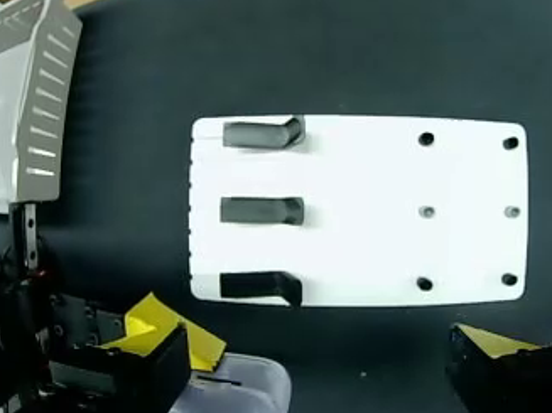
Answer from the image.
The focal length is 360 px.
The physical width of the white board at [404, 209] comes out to 15.8 centimeters.
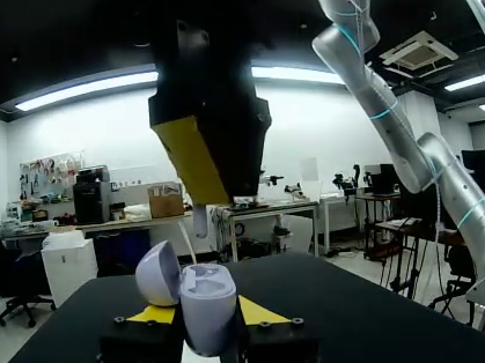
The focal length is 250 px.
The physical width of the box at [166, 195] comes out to 33.2 centimeters.
